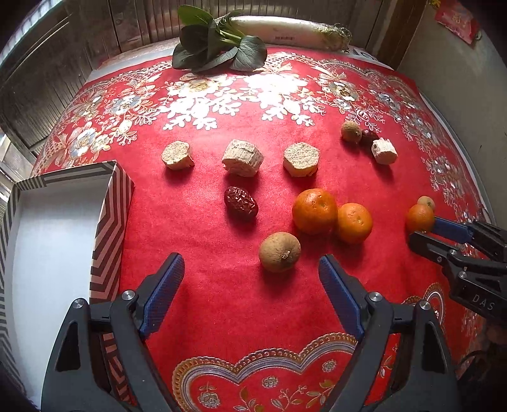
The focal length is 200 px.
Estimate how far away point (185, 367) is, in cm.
9.8
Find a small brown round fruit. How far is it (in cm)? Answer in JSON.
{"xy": [280, 249], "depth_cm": 11.5}
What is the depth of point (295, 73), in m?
0.247
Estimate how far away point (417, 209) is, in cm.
13.8
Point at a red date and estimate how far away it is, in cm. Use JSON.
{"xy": [238, 201], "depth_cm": 13.7}
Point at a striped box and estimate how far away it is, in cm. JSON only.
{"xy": [106, 256], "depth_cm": 10.5}
